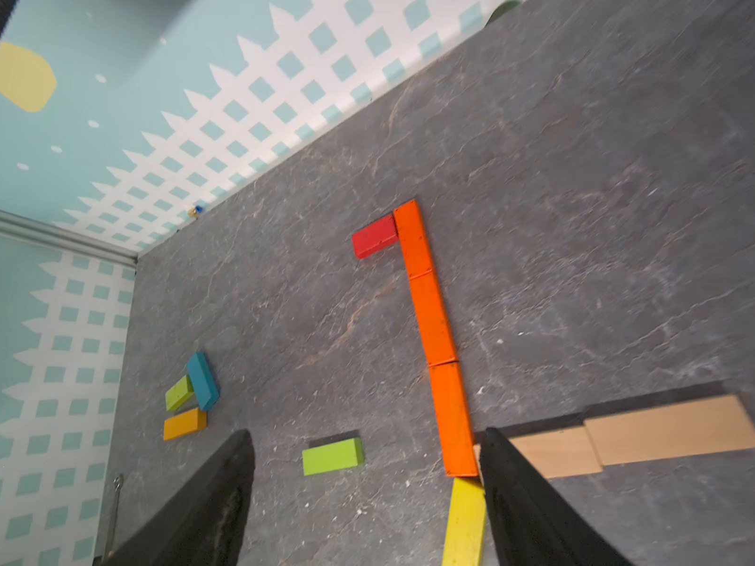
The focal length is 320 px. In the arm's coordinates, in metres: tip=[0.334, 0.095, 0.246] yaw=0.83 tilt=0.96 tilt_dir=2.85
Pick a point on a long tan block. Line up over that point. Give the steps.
Long tan block: pixel (707, 425)
Going straight down, the gripper lands at: (508, 423)
Error right in the image ≈ 0.128 m
Error up in the image ≈ 0.002 m
Image right, in the arm's axes = (cos(yaw), sin(yaw)) = (cos(0.83), sin(0.83)) = (0.675, 0.738)
Image up, in the arm's axes = (-sin(yaw), cos(yaw)) = (-0.738, 0.675)
Move = error right × image right + error up × image up = 0.128 × (0.675, 0.738) + 0.002 × (-0.738, 0.675) = (0.085, 0.096) m
Goal = tip + move = (0.334, 0.095) + (0.085, 0.096) = (0.419, 0.191) m
Distance to move = √(0.085² + 0.096²) = 0.128 m
Lined up already (within 0.02 m)? 0.128 ≥ 0.02, so no
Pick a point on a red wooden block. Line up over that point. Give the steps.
Red wooden block: pixel (377, 237)
Going straight down, the gripper lands at: (508, 423)
Error right in the image ≈ -0.124 m
Error up in the image ≈ 0.197 m
Image right, in the arm's axes = (cos(yaw), sin(yaw)) = (cos(0.83), sin(0.83)) = (0.675, 0.738)
Image up, in the arm's axes = (-sin(yaw), cos(yaw)) = (-0.738, 0.675)
Move = error right × image right + error up × image up = -0.124 × (0.675, 0.738) + 0.197 × (-0.738, 0.675) = (-0.229, 0.041) m
Goal = tip + move = (0.334, 0.095) + (-0.229, 0.041) = (0.105, 0.136) m
Distance to move = √((-0.229)² + 0.041²) = 0.233 m
Lined up already (within 0.02 m)? 0.233 ≥ 0.02, so no
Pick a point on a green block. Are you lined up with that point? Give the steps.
Green block: pixel (342, 454)
Going straight down, the gripper lands at: (508, 423)
Error right in the image ≈ -0.174 m
Error up in the image ≈ -0.035 m
Image right, in the arm's axes = (cos(yaw), sin(yaw)) = (cos(0.83), sin(0.83)) = (0.675, 0.738)
Image up, in the arm's axes = (-sin(yaw), cos(yaw)) = (-0.738, 0.675)
Move = error right × image right + error up × image up = -0.174 × (0.675, 0.738) + (-0.035) × (-0.738, 0.675) = (-0.092, -0.152) m
Goal = tip + move = (0.334, 0.095) + (-0.092, -0.152) = (0.242, -0.057) m
Distance to move = √((-0.092)² + (-0.152)²) = 0.178 m
Lined up (within 0.02 m)? 0.178 ≥ 0.02, so no
